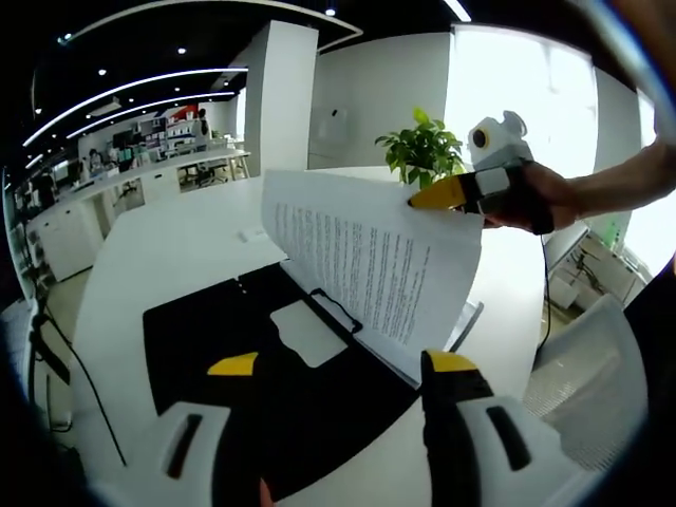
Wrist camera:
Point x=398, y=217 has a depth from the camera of 0.197 m.
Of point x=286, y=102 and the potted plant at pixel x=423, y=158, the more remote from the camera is point x=286, y=102.
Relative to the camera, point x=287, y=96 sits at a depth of 2.245 m.
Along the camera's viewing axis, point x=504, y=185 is 0.152 m out.
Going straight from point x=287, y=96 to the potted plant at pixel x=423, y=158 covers 2.403 m.
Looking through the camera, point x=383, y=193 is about 0.201 m away.
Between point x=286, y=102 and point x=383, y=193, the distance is 2.876 m.
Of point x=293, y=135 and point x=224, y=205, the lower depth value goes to point x=224, y=205.
